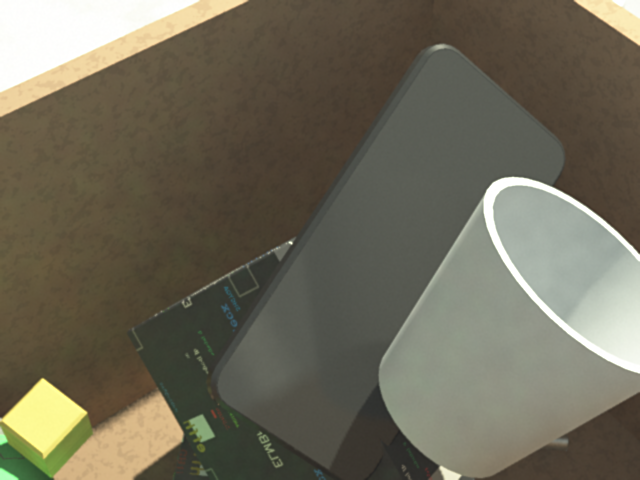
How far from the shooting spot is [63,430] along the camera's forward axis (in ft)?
1.41

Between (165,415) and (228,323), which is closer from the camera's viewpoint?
(228,323)

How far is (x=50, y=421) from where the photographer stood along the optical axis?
430 mm

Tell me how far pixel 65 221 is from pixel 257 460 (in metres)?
0.13

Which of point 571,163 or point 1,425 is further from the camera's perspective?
point 571,163

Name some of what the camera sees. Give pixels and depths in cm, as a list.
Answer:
- cup (503, 345): 31.9 cm
- phone (374, 262): 38.8 cm

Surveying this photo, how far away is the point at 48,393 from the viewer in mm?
436

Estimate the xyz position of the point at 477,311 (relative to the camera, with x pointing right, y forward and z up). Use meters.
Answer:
(0.047, 0.323, -0.022)

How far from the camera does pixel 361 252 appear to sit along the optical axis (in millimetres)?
386

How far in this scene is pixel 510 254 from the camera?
0.38 metres

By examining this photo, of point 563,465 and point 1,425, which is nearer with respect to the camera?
point 1,425

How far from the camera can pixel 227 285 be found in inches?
16.17

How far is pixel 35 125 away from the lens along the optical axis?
1.321 ft

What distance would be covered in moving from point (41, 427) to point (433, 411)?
17.0 centimetres

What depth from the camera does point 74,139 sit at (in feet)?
1.38

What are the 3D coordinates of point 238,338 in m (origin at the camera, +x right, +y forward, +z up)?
(-0.028, 0.372, -0.034)

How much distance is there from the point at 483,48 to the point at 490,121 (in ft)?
0.34

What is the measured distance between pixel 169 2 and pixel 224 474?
17.17 inches
